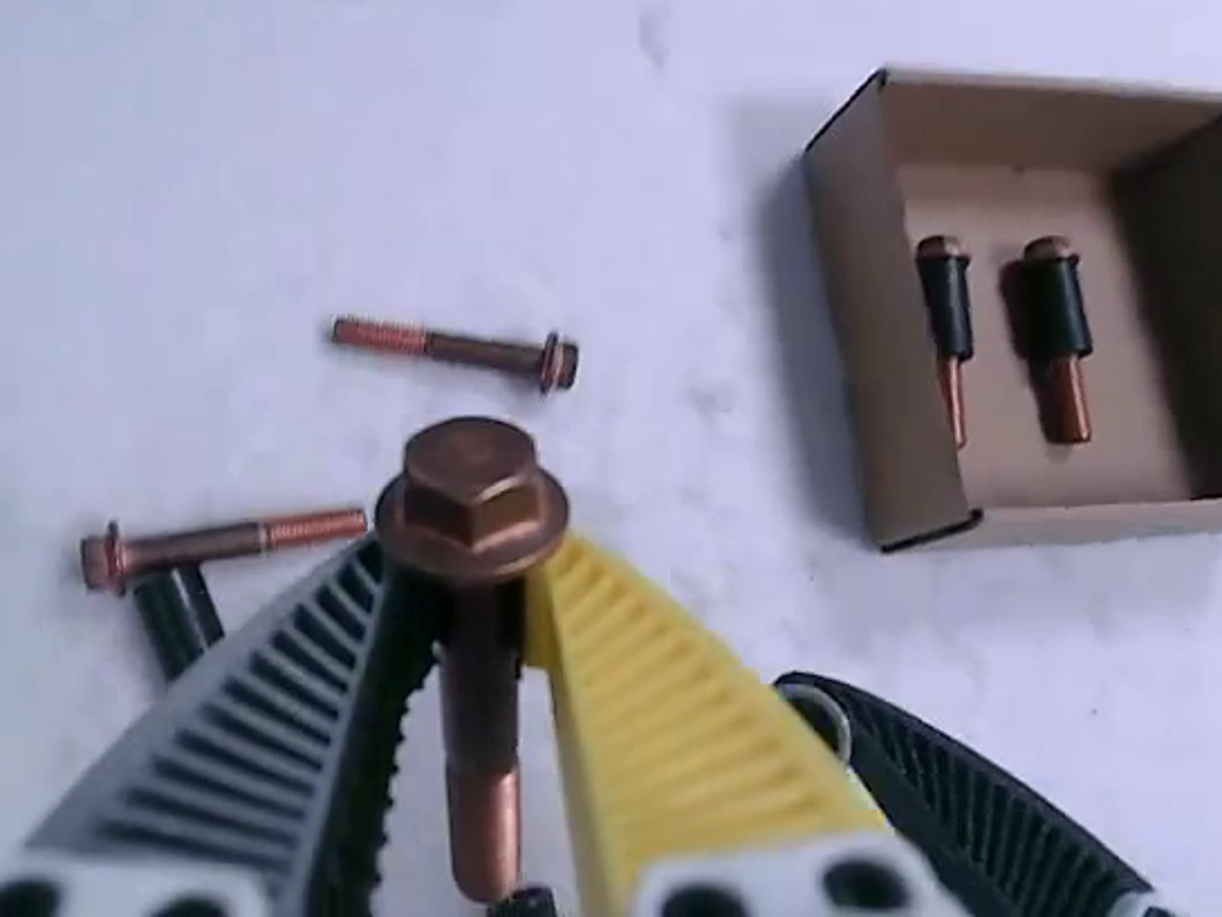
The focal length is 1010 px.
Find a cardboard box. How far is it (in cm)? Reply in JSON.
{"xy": [983, 160], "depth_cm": 37.3}
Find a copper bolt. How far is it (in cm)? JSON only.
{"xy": [110, 559], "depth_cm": 26.0}
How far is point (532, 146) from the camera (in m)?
0.339
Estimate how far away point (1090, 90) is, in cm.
33.9
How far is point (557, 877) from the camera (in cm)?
27.3
